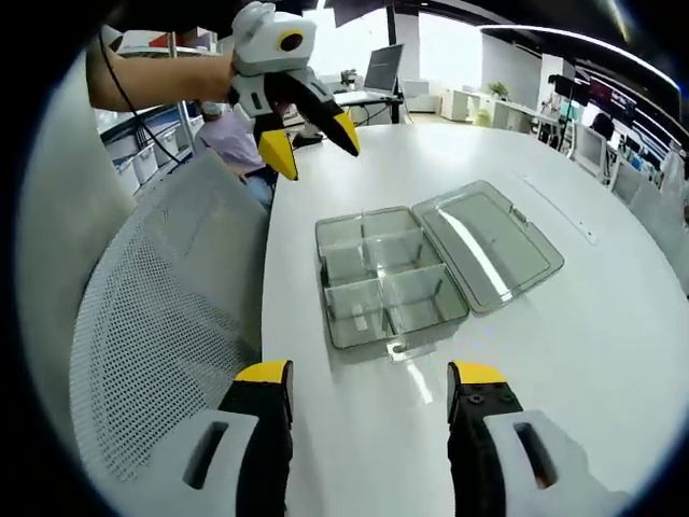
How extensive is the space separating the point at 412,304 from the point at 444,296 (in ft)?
0.117

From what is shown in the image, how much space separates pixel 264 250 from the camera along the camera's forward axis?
0.336 meters

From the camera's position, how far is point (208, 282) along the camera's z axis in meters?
0.222

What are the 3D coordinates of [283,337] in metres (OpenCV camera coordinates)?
(-0.080, 0.078, 0.215)

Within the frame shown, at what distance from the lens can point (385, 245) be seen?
0.240 m

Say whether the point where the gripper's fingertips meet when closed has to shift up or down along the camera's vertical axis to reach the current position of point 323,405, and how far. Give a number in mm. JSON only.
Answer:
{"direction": "down", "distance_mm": 70}

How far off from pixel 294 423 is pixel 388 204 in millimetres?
331

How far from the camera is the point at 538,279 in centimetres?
16.6

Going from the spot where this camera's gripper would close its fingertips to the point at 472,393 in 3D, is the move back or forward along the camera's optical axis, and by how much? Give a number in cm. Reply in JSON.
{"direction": "back", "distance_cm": 5.9}

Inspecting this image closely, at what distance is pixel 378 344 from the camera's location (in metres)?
0.161

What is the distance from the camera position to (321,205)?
37.3 cm

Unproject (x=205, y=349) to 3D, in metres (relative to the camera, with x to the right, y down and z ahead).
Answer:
(-0.157, 0.087, 0.175)

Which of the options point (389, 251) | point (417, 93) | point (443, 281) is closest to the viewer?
point (443, 281)

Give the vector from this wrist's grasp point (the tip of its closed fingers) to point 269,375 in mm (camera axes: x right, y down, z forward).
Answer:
(-51, -6, -43)

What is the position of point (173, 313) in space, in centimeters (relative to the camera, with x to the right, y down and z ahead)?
(-18.4, 5.1, 16.1)

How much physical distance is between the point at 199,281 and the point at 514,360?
35.0cm

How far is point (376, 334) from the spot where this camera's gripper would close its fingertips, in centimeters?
8.6

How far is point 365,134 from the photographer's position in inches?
26.36

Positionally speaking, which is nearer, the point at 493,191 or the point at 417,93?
the point at 493,191

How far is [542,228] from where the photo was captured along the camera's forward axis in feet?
1.017

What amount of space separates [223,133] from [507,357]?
1.427 meters

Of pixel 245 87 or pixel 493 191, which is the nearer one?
pixel 245 87

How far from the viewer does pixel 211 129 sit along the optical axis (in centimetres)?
91.2

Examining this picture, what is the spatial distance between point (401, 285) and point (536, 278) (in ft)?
0.444

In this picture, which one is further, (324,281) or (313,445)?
(324,281)

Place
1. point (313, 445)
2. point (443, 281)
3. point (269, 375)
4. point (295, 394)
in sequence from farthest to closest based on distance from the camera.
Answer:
point (443, 281), point (295, 394), point (313, 445), point (269, 375)

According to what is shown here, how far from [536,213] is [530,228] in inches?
8.50
